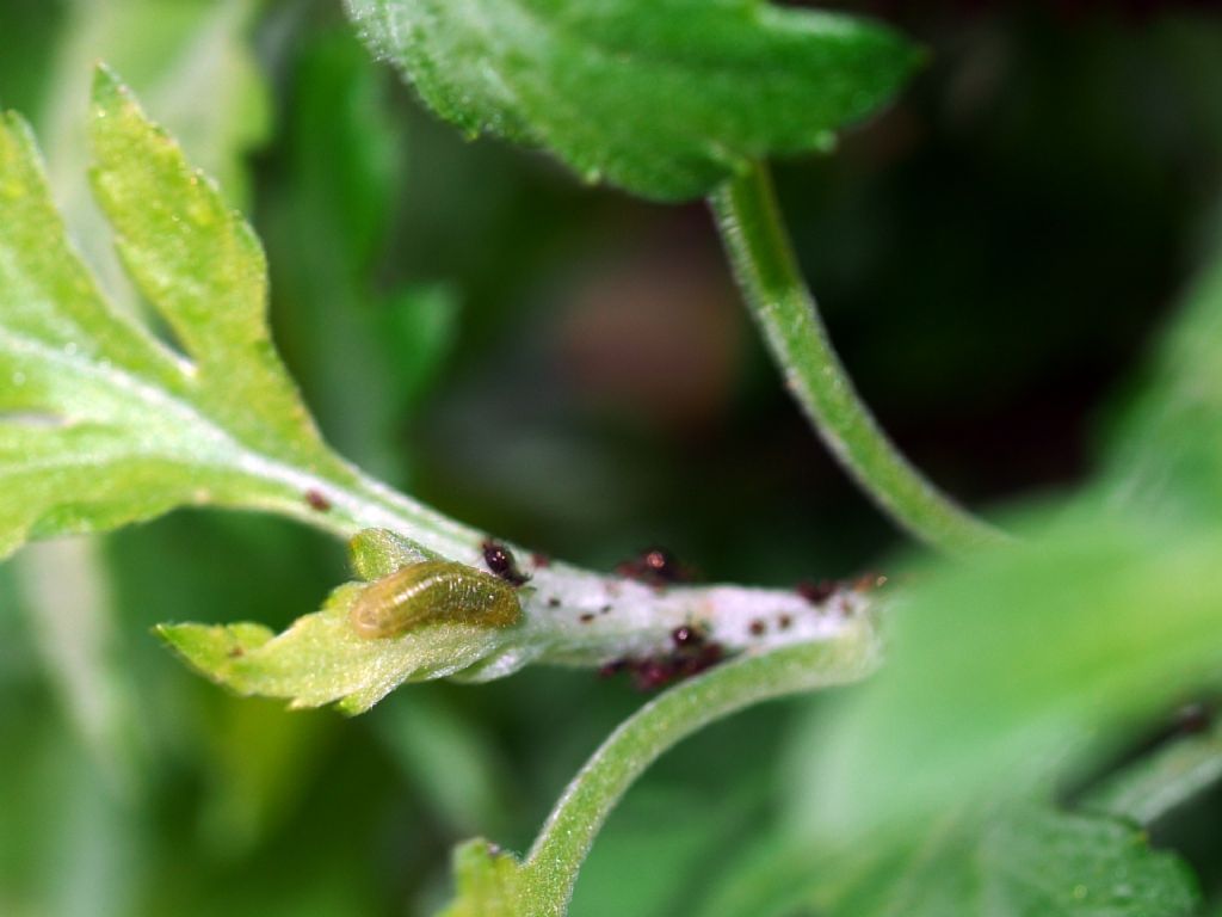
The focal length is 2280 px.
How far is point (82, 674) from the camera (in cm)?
14.3
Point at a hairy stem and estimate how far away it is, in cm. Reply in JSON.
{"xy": [573, 592], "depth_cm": 10.9}
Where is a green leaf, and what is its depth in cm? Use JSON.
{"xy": [339, 647], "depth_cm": 9.9}
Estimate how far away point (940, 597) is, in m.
0.08
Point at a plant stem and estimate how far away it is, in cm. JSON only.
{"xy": [824, 369], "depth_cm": 10.8}
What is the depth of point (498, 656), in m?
0.10
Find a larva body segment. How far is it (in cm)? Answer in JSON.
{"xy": [433, 599], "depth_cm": 9.7}
